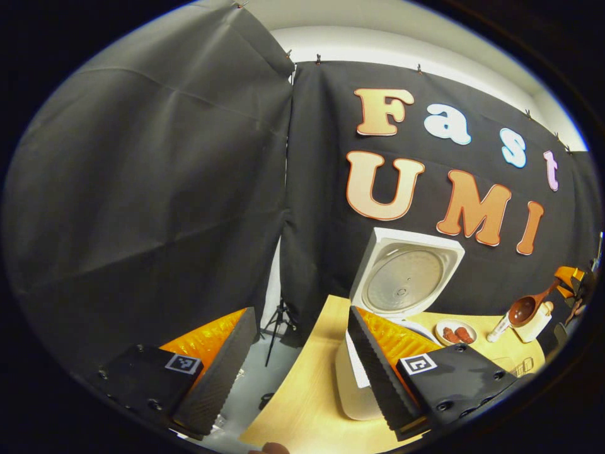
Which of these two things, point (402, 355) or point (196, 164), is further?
point (196, 164)

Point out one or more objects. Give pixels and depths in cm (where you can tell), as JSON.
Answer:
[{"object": "pale container", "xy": [534, 322]}, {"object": "rice cooker", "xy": [401, 284], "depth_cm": 39.9}]

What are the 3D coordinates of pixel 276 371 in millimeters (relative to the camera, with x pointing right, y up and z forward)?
(-176, -1113, 1023)

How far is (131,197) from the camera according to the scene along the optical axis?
0.262m

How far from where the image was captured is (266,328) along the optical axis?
1284 mm

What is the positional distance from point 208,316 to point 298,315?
2.350 feet

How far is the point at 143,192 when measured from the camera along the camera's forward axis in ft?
0.938

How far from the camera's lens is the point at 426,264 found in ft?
1.216

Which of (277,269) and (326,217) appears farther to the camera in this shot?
(277,269)

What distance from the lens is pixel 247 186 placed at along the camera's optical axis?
683 mm

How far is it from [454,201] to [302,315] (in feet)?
3.611

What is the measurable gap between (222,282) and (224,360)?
0.625 meters

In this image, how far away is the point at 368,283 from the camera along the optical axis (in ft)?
1.302

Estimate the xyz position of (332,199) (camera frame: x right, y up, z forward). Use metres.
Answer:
(0.147, 0.153, 0.969)

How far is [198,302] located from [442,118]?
1.269m

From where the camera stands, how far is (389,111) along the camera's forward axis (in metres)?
0.722

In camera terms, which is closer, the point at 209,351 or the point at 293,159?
the point at 209,351

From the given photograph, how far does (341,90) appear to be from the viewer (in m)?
0.784
